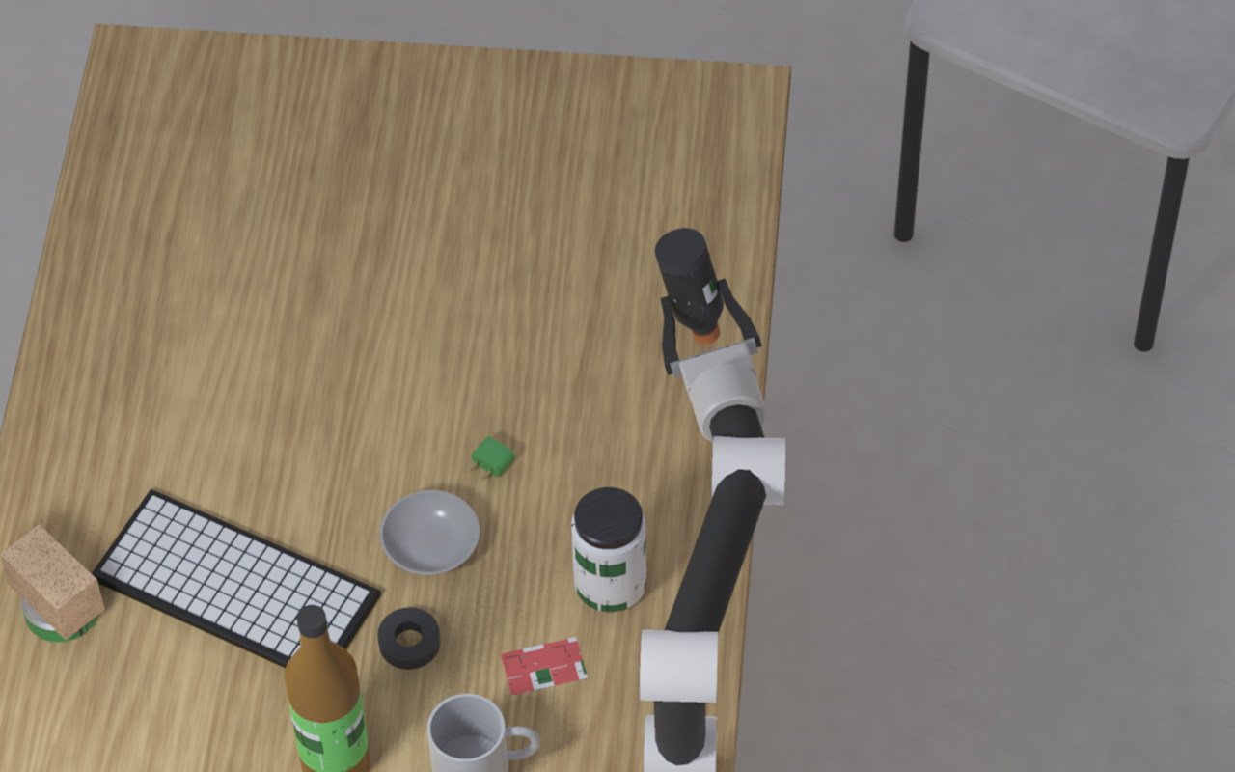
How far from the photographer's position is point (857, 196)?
16.426 feet

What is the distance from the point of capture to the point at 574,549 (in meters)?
3.797

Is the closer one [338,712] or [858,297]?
[338,712]

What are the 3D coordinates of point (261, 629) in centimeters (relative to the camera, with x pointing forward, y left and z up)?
(383.6, 39.3, -26.9)

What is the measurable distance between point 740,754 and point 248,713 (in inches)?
35.51

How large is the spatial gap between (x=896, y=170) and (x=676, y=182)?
894mm

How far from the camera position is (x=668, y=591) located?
387.7 cm

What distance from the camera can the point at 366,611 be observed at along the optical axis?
3.852 meters

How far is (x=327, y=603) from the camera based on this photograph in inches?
151.73

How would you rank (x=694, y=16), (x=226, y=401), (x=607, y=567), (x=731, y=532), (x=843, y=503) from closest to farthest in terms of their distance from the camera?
(x=731, y=532) → (x=607, y=567) → (x=226, y=401) → (x=843, y=503) → (x=694, y=16)

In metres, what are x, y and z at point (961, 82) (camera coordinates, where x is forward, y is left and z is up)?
(5.125, -0.508, 0.448)

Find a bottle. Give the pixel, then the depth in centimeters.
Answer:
(691,282), 370.3 centimeters

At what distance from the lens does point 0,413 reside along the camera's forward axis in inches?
189.46

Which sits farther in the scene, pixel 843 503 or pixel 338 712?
pixel 843 503

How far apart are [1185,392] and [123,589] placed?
1.644m

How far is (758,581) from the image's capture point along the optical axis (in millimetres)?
4639

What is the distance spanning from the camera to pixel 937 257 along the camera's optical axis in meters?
4.942

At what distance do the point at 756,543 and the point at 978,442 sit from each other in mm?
348
